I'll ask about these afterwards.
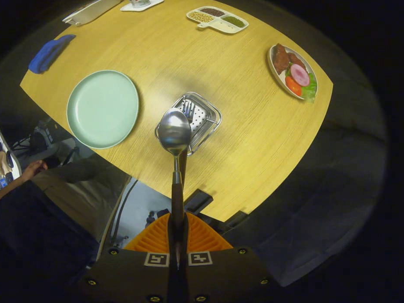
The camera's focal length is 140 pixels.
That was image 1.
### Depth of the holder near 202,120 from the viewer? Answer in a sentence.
The distance between the lens and the holder near 202,120 is 12.2 in.

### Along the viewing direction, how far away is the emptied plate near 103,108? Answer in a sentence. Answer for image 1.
The camera is separated from the emptied plate near 103,108 by 10.5 in.

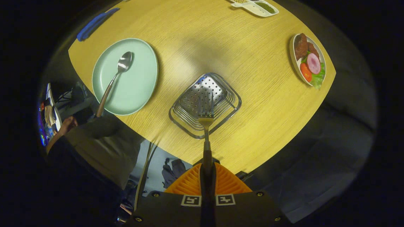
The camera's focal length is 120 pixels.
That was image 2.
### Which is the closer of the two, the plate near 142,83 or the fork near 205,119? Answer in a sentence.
When the plate near 142,83 and the fork near 205,119 are compared by distance to the camera, the closer is the fork.

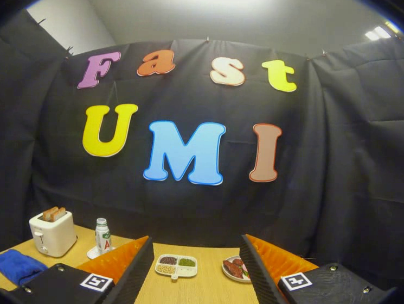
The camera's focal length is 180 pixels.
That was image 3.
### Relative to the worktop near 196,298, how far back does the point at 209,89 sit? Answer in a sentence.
Compared with the worktop near 196,298, the point at 209,89 is farther from the lens by 15.1 in.

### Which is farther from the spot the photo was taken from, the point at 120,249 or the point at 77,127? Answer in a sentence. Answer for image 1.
Checking the point at 120,249 against the point at 77,127, the farther from the camera turns out to be the point at 77,127.

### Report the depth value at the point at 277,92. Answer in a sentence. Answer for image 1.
Along the camera's viewing axis, the point at 277,92 is 12.3 in out.

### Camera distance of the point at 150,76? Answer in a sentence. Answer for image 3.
The distance between the lens and the point at 150,76 is 29.0 in.

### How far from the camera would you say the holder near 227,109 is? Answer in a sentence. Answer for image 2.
The scene depth at the holder near 227,109 is 10.7 in.

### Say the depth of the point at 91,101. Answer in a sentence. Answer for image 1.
The image puts the point at 91,101 at a depth of 9.9 in.

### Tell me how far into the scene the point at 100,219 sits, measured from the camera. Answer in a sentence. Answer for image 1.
The distance between the lens and the point at 100,219 is 12.6 in.

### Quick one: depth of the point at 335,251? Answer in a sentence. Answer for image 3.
In camera coordinates, the point at 335,251 has a depth of 19.4 in.

